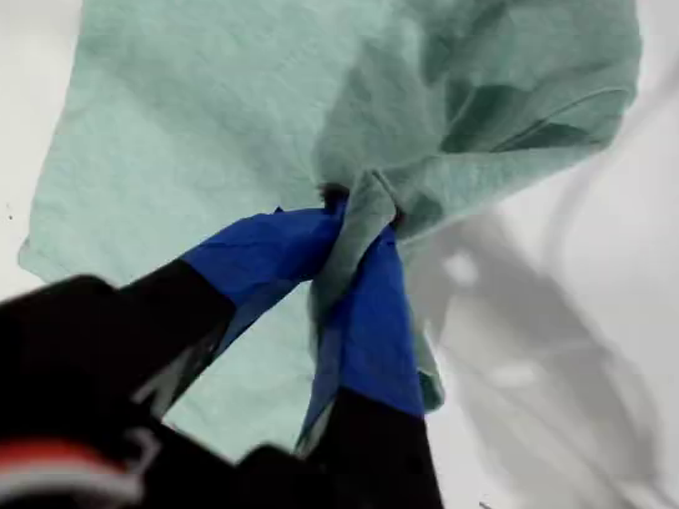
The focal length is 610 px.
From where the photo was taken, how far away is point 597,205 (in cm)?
22.8

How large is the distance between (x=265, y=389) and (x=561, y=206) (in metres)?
0.183

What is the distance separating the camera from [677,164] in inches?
8.34

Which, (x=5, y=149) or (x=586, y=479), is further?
(x=5, y=149)

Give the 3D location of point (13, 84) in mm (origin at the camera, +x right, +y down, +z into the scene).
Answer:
(-191, -100, 365)

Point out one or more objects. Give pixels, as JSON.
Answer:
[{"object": "t-shirt", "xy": [474, 117]}]

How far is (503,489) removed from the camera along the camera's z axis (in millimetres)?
279

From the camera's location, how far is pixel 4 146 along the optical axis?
385 mm

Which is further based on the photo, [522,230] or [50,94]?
[50,94]

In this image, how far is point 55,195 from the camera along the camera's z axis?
369mm

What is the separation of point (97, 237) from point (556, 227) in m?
0.253

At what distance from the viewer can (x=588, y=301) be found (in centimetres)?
23.8

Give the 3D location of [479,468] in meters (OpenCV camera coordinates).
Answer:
(0.065, 0.099, 0.283)

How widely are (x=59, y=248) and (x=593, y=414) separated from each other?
314mm

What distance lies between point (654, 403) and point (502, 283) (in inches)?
2.86

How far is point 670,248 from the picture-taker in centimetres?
22.0

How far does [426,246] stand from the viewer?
0.264m
